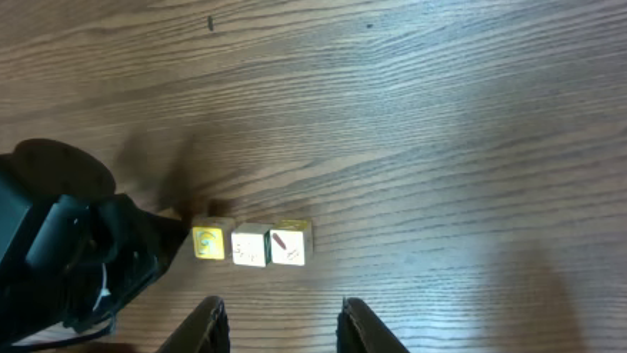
Query: What's the 3D distance the surface at (x=389, y=225) to the surface at (x=577, y=175)? Reply in plain English.
Result: Straight line: 5.7 inches.
Query: Tell me which of the surface at (x=412, y=195) and the surface at (x=64, y=97) is more distant from the lens. Reply in plain English.
Result: I'd go with the surface at (x=64, y=97).
Query: Estimate how far from the lens the surface at (x=389, y=225) is. Reply in plain English.
Result: The surface at (x=389, y=225) sits about 15.8 inches away.
Query: what is distance of the surface at (x=496, y=205) to the camera
Reply in plain English.
Result: I'd say 14.7 inches.
Query: Camera distance of the surface at (x=626, y=20)? Reply in plain English.
Result: It's about 12.6 inches away.
